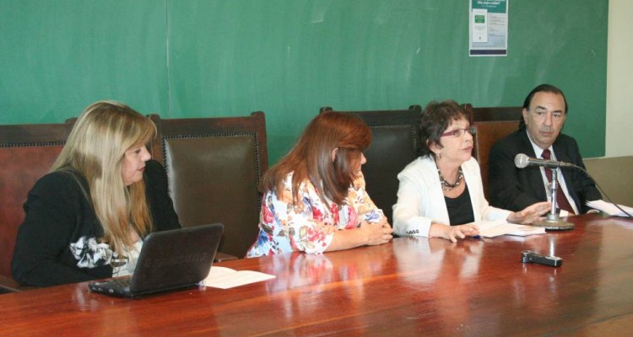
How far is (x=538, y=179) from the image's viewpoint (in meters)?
3.86

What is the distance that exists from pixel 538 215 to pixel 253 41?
1599 millimetres

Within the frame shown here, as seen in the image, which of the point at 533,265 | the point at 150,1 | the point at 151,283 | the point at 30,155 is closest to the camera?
the point at 151,283

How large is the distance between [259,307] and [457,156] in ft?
5.48

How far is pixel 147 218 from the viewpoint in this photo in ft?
8.88

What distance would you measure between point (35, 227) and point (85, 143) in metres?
0.32

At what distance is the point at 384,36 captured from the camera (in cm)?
433

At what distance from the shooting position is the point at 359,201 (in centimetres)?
299

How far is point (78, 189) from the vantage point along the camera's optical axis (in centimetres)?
246

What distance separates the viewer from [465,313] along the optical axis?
5.92 ft

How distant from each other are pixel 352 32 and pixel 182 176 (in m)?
1.46

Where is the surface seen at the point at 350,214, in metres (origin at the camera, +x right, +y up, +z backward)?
(0.12, -0.17, -2.88)

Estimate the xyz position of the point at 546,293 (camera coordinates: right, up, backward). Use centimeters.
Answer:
(59, -32, -201)

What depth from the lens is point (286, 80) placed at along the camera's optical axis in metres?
3.95

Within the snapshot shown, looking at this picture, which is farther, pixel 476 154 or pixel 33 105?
pixel 476 154

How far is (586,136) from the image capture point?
5.35 m

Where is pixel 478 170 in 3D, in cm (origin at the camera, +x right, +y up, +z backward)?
(71, -1, -348)

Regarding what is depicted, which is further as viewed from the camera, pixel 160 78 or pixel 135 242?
pixel 160 78

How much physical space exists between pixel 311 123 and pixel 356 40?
1.52 meters

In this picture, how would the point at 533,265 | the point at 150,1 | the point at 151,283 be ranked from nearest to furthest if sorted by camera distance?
the point at 151,283 < the point at 533,265 < the point at 150,1

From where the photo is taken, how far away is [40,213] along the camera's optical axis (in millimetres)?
2371

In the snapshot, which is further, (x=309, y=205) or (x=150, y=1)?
(x=150, y=1)

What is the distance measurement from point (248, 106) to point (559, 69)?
2373 mm
